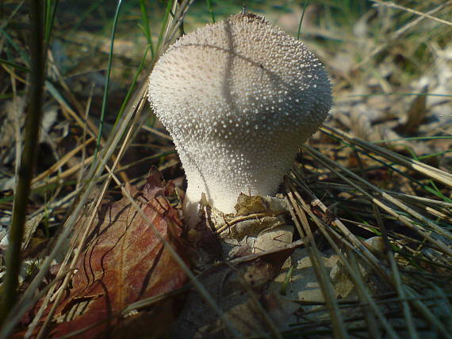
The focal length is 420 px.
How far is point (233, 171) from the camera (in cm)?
12.5
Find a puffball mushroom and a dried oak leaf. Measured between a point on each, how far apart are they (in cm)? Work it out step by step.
Puffball mushroom: at (237, 107), depth ≈ 10.7 cm
Dried oak leaf: at (122, 264), depth ≈ 11.4 cm
Offset in the image plane ≈ 5.2 cm
Depth offset = 11.4 - 10.7 = 0.7 cm
Distance = √(offset in the image plane² + depth offset²) = √(5.2² + 0.7²) = 5.2 cm
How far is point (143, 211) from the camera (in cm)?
12.4
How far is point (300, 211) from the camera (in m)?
0.128
